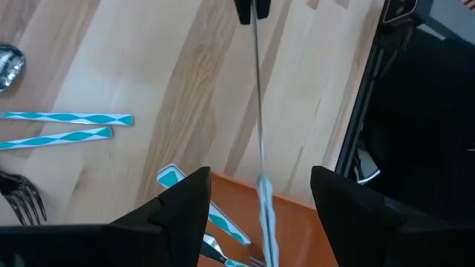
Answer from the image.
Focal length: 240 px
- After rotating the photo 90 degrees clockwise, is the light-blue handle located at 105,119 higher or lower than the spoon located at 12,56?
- lower
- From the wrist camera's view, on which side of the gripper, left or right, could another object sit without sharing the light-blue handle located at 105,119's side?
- right
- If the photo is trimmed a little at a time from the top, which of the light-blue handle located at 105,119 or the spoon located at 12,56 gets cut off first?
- the spoon
